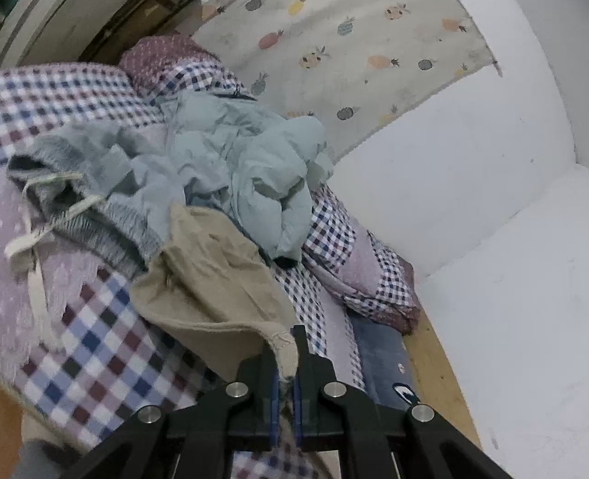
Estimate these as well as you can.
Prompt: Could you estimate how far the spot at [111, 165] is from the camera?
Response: around 0.38 metres

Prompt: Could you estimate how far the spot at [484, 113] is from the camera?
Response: around 1.36 metres

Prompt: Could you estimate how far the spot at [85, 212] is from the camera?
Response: around 0.34 metres

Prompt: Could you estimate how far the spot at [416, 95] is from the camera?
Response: around 1.35 metres

